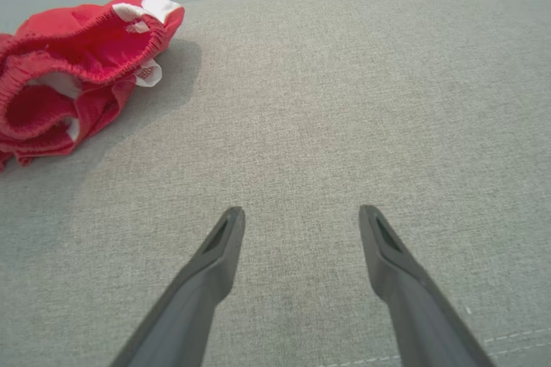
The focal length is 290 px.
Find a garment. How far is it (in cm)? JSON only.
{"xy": [45, 70], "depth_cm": 16.9}
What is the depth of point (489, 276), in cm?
15.1
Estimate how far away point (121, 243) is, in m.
0.174
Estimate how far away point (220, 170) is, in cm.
19.2
